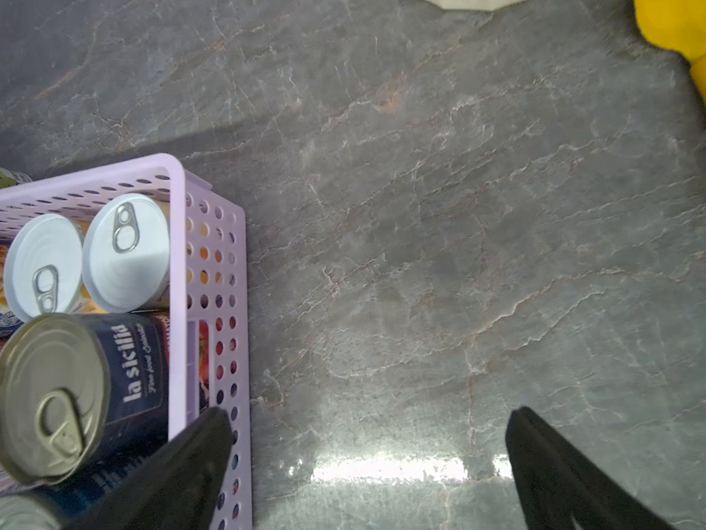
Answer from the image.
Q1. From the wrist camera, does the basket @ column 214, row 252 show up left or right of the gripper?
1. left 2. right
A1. 1. left

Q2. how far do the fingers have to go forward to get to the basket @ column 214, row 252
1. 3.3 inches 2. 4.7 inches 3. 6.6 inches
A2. 2. 4.7 inches

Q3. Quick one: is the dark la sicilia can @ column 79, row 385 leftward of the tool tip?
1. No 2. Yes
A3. 2. Yes

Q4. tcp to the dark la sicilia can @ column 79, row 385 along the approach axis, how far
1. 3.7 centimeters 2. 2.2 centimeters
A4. 1. 3.7 centimeters

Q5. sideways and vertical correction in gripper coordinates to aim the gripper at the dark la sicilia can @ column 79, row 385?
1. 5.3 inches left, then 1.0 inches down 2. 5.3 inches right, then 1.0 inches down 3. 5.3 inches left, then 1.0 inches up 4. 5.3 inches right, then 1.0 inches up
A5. 1. 5.3 inches left, then 1.0 inches down

